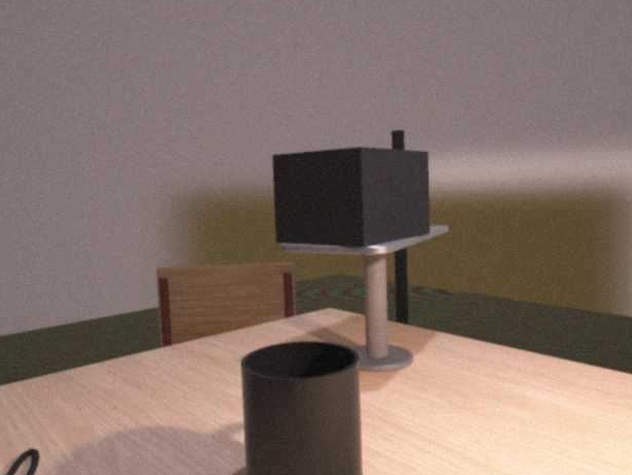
Q: the camera and the box at column 351, row 196 more than 100 centimetres apart? True or false?
A: false
Q: Estimate depth: the mug at column 302, row 432. Measure in cm. Number only.
A: 35.0
Q: Give me the depth of pixel column 232, row 468. Measure in cm. Number only.
A: 43.5
